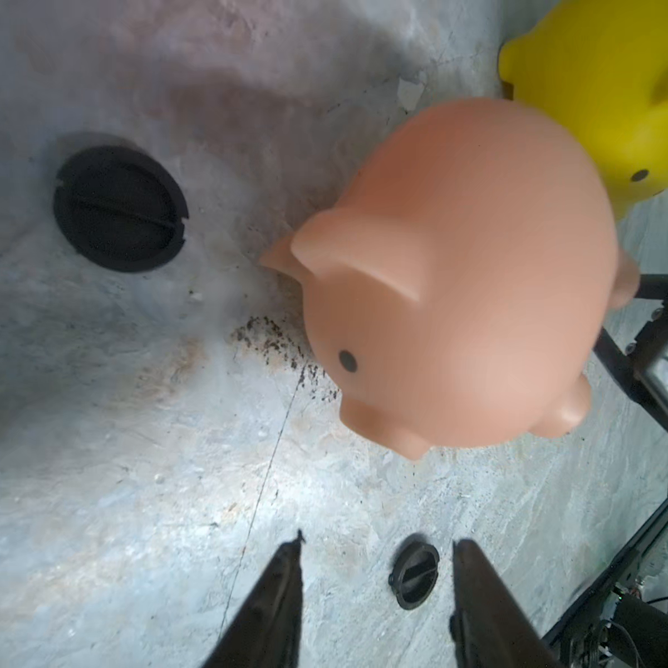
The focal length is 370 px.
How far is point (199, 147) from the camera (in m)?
0.134
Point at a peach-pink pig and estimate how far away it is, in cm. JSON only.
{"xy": [461, 276], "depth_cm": 9.3}
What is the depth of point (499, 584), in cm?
7.6
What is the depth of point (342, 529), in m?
0.191
